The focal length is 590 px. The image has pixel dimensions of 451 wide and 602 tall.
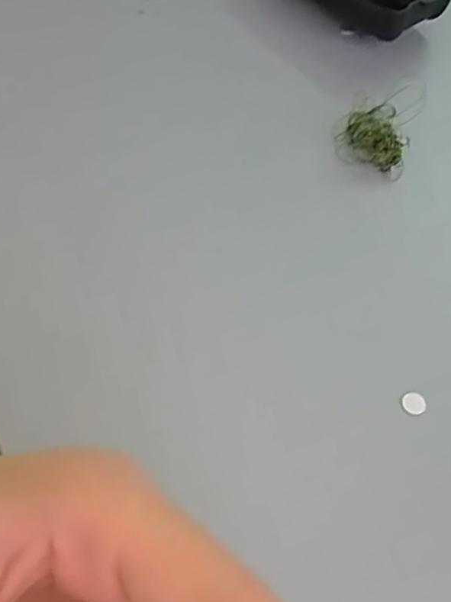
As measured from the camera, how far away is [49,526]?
0.343 ft

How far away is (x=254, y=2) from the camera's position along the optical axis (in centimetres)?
33.0

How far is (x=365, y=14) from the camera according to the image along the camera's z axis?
10.98 inches

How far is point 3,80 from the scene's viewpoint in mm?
387

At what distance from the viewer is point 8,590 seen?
4.21 inches

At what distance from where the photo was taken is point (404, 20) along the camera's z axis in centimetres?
28.1

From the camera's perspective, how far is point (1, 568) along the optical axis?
4.17 inches

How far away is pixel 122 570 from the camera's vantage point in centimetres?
10.0

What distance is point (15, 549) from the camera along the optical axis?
0.347 feet
